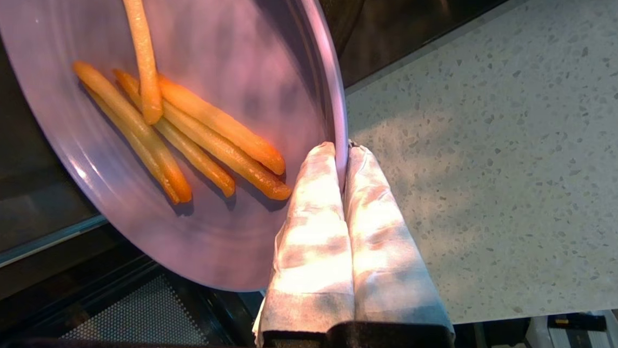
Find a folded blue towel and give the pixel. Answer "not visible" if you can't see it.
not visible
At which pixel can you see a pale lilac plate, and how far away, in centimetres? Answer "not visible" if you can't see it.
x=200, y=220, 22 cm
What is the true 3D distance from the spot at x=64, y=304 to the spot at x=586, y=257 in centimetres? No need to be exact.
35 cm.
